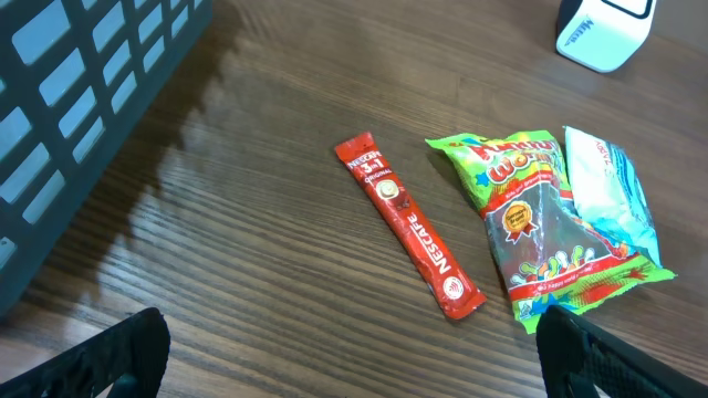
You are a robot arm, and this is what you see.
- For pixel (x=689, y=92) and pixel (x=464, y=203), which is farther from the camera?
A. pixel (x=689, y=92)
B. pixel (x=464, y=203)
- A. pixel (x=689, y=92)
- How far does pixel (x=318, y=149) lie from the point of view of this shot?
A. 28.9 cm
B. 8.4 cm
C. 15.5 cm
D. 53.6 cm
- A. 28.9 cm
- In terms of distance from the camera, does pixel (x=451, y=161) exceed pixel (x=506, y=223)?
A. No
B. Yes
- B. Yes
